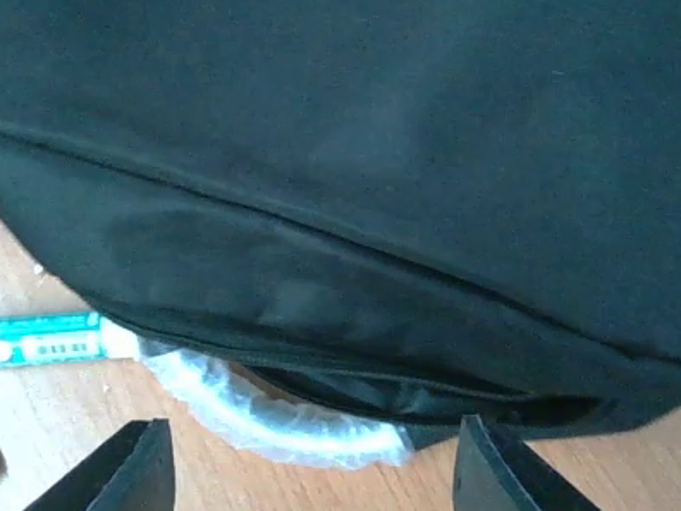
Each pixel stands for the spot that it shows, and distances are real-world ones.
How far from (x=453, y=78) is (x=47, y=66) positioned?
113mm

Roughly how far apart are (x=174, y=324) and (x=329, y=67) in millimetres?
84

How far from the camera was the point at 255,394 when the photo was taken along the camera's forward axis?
25.0 centimetres

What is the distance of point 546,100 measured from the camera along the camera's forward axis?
18.1 centimetres

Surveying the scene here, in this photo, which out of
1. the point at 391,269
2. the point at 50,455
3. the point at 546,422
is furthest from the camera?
the point at 50,455

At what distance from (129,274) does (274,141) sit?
0.175 feet

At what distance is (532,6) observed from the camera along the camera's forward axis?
187 millimetres

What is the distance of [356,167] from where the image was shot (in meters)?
0.172

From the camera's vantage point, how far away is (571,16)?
0.187m

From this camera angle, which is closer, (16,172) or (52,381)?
(16,172)

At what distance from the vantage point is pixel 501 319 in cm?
17.1

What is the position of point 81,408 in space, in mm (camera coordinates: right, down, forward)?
(-103, 61, 265)

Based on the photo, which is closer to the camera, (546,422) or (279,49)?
(279,49)

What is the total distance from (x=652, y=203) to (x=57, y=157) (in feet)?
0.516

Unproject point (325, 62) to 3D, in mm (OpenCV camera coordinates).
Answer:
(-4, -54, 186)

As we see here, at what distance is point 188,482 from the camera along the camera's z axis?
262 millimetres

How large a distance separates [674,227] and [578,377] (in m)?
0.045

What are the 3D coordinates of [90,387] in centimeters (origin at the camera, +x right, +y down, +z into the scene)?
(-10.0, 5.3, 26.6)

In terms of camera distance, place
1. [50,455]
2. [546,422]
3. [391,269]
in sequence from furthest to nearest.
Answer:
[50,455] > [546,422] > [391,269]

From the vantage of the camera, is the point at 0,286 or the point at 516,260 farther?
the point at 0,286

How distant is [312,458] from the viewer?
0.839 feet

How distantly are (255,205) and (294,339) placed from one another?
44 mm

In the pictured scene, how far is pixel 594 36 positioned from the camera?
0.186 meters
